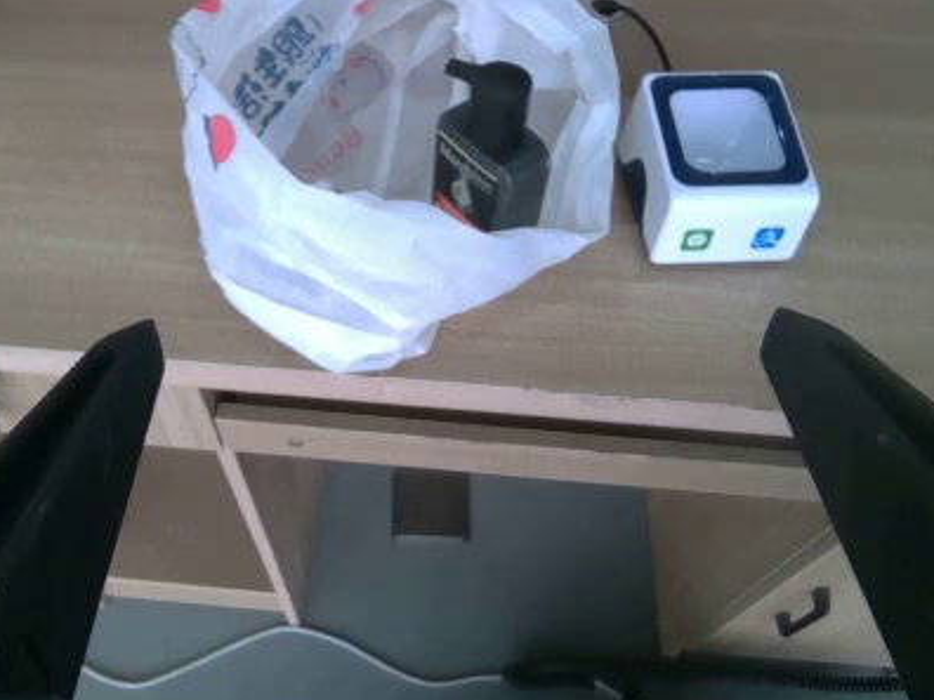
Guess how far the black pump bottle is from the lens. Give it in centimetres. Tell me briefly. Around 40.9 cm.
